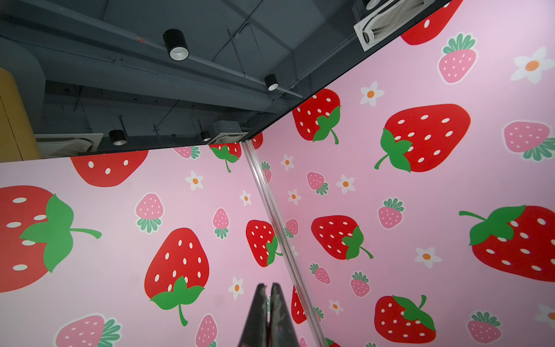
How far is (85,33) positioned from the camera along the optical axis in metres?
1.761

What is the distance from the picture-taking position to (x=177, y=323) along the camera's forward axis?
47.6cm

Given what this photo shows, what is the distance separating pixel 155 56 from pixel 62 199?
248.8cm

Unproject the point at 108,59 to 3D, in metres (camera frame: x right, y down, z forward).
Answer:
(-1.532, -1.097, 1.847)

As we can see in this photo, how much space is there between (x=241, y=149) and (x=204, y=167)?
21.0 cm

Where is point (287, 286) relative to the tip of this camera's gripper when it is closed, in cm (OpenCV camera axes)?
(7.6, 35.5, 71.0)

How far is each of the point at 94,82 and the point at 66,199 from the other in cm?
218.4

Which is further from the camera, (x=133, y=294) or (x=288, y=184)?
(x=288, y=184)

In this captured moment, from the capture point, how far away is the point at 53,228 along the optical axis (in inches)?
14.52

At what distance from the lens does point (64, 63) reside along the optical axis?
1591 mm

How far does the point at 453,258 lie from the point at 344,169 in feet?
1.216

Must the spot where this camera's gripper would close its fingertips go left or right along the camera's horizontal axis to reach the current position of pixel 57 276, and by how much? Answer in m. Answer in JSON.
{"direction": "left", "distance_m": 0.391}

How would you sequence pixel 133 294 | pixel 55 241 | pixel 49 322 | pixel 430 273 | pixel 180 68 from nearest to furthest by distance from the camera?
pixel 49 322
pixel 55 241
pixel 133 294
pixel 430 273
pixel 180 68

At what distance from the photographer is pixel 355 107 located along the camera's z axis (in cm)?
58.3

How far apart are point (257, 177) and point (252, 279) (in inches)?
14.48

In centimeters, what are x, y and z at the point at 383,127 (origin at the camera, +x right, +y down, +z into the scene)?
(32.9, -14.5, 55.7)

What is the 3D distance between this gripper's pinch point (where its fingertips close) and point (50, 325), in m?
0.484

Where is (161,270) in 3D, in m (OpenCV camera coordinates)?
(-0.269, 0.206, 0.483)

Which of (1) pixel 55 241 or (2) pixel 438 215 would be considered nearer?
(1) pixel 55 241

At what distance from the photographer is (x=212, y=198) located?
652 millimetres

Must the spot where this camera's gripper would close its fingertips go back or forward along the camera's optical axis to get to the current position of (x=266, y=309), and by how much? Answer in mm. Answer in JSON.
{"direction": "back", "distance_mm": 19}

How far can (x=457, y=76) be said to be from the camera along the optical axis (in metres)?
0.455

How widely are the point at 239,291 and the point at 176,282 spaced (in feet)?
0.702

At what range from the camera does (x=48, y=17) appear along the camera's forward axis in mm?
1548

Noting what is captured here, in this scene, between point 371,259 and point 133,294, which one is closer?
point 133,294

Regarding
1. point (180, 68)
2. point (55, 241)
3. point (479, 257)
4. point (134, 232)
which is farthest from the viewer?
point (180, 68)

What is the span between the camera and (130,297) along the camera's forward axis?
42.4 centimetres
